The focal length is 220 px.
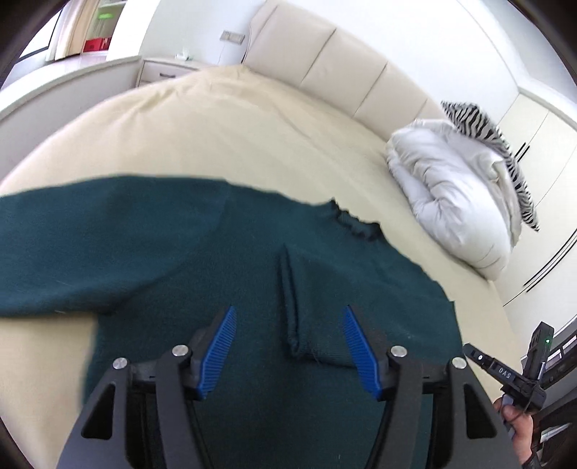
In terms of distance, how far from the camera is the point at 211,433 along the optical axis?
3.43 inches

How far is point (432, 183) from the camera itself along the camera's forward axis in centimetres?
54.2

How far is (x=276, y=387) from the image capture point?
0.404 ft

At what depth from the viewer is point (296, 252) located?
0.205 meters

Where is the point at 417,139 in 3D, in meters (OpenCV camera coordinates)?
(0.424, -0.366, 0.577)

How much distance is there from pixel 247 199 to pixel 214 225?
5.7 centimetres

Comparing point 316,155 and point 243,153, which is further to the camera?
point 316,155

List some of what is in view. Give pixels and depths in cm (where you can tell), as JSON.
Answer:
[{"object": "dark green knitted sweater", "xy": [152, 260], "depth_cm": 13.1}, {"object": "zebra-print pillow", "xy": [505, 155]}, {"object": "padded headboard", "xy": [325, 69], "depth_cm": 106.1}, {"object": "cream bed", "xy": [224, 134], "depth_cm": 30.4}, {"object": "white folded duvet", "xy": [451, 191], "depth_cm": 46.7}]

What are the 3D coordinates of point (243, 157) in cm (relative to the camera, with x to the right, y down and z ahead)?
(-6.3, -12.8, 28.4)

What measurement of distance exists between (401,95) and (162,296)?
5.823 feet

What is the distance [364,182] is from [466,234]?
1.051ft

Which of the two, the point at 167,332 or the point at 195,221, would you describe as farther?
the point at 195,221

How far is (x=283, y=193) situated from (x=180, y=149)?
5.66 inches

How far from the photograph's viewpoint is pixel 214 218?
0.181 meters

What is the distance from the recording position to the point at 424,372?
60 mm

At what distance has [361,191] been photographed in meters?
0.421

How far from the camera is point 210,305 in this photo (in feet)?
0.443

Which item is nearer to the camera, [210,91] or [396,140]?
[210,91]
